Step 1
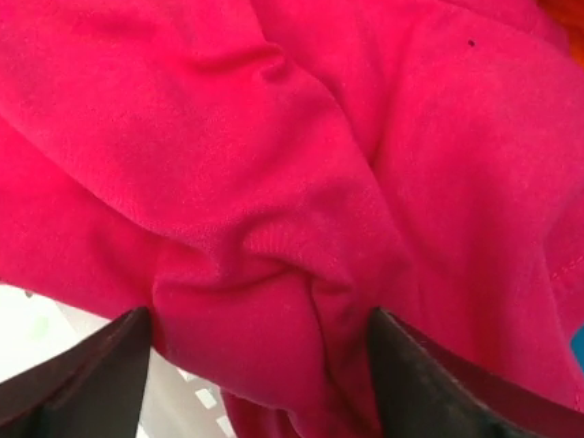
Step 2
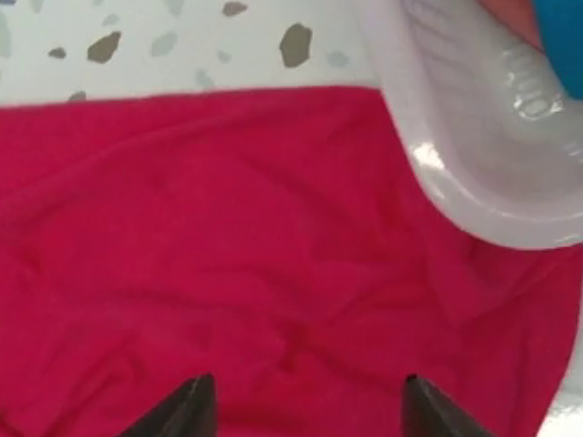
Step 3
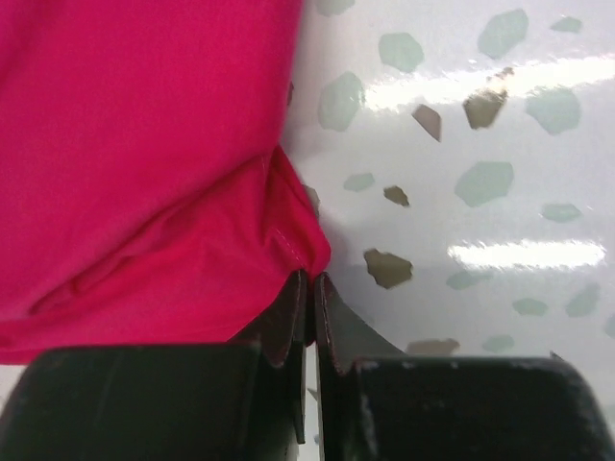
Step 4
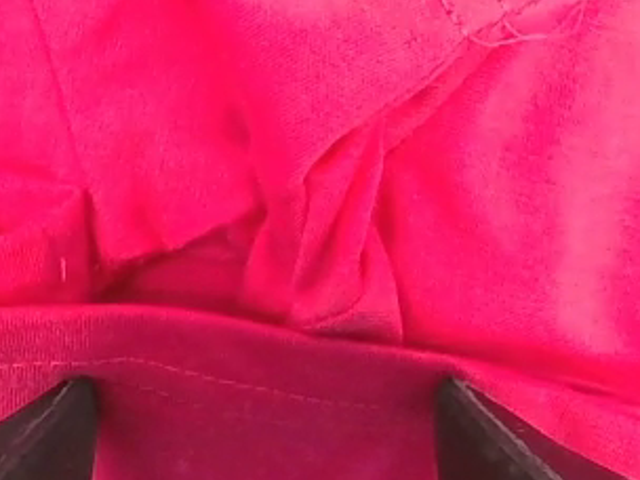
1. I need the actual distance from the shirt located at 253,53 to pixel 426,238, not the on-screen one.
About 4.6 cm
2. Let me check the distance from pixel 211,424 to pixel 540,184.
About 7.3 cm
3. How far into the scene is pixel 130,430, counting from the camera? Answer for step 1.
About 12.3 cm
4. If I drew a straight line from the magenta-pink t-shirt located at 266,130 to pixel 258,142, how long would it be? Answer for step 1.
About 0.5 cm
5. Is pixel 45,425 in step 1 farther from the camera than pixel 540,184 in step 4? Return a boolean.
False
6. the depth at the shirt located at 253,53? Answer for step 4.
About 12.8 cm
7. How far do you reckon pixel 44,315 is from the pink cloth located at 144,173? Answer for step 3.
About 9.5 cm
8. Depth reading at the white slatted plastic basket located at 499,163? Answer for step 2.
About 23.4 cm
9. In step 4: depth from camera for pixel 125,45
About 13.9 cm
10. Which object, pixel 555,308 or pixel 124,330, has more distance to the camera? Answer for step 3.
Pixel 124,330
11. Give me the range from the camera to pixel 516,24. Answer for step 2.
About 26.7 cm
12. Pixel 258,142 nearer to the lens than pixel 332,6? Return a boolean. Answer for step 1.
True
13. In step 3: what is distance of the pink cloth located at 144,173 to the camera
About 15.7 cm
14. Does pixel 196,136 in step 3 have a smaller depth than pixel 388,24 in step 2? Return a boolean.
True
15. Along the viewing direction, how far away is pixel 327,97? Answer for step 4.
About 12.7 cm
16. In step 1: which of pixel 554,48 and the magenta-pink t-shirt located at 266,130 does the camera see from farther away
Pixel 554,48
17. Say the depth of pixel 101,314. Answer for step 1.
About 13.7 cm
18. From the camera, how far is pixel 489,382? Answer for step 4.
About 15.0 cm
